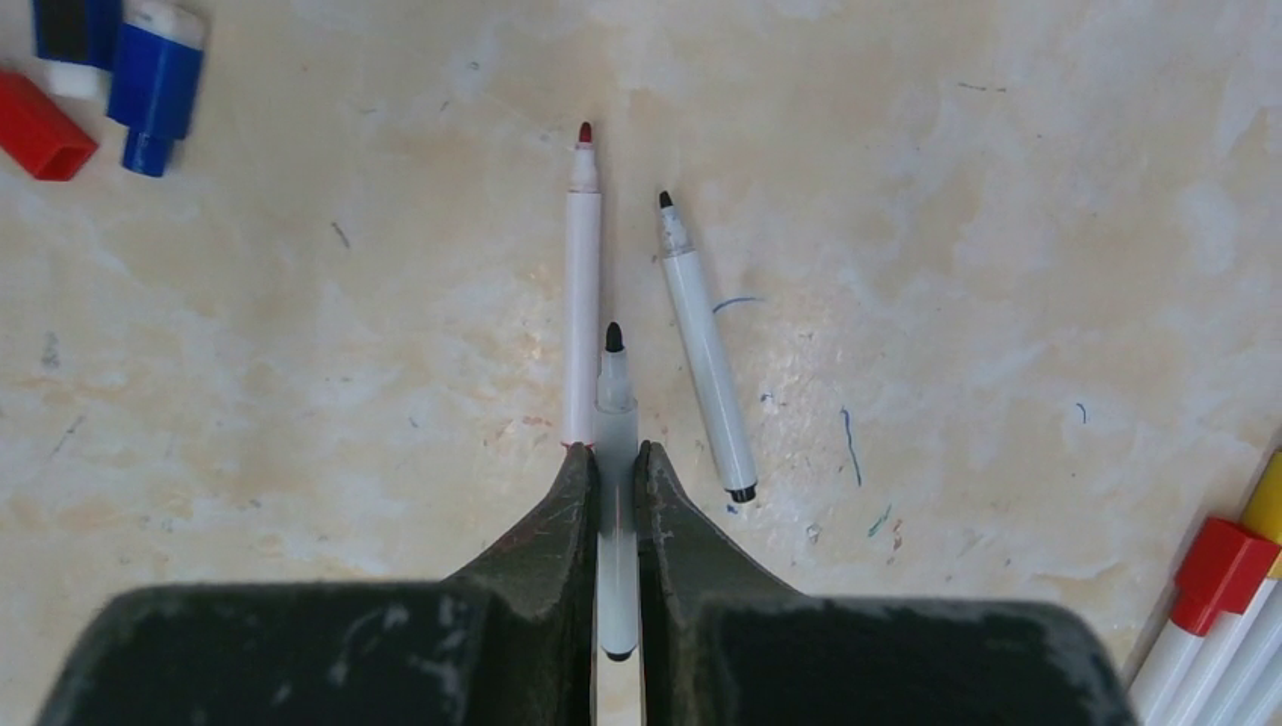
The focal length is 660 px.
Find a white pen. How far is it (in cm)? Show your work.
Position in the image: (705, 351)
Opposite edges: (664, 191), (744, 501)
Span in the image = √((744 − 664)² + (501 − 191)²) = 320 px
Real span ≈ 8.7 cm
Depth = focal length × real span / span in the image = 660 × 8.7 / 320 = 17.9 cm
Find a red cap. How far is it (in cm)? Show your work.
Position in the image: (1231, 555)
Opposite edges: (1188, 632), (1246, 529)
Span in the image = √((1246 − 1188)² + (632 − 529)²) = 118 px
Real span ≈ 3.5 cm
Depth = focal length × real span / span in the image = 660 × 3.5 / 118 = 19.6 cm
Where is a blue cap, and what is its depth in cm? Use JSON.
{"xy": [144, 159], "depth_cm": 15.9}
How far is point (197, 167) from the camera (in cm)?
16.9
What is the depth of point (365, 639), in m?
0.03
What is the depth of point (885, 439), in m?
0.19
